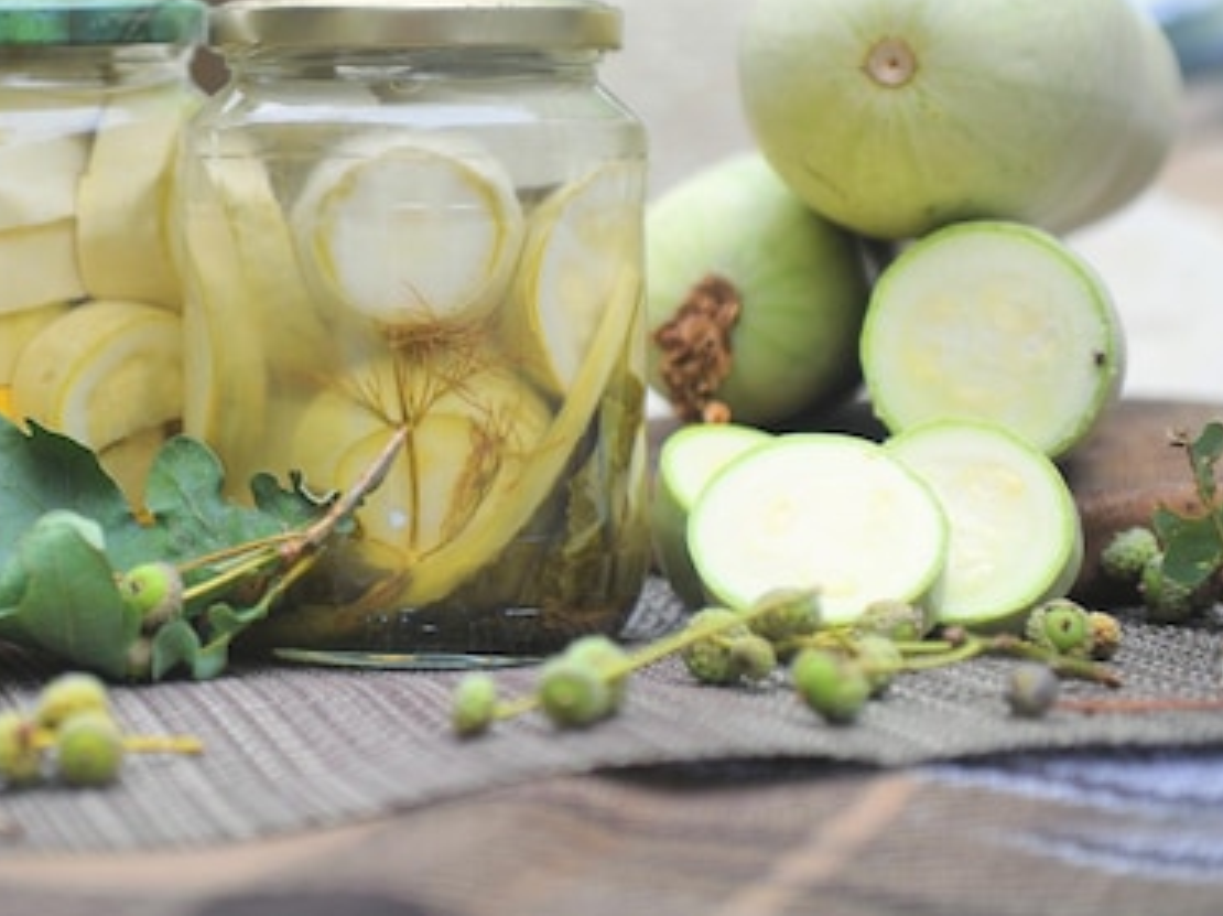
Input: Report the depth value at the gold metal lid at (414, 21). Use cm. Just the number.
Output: 74.5
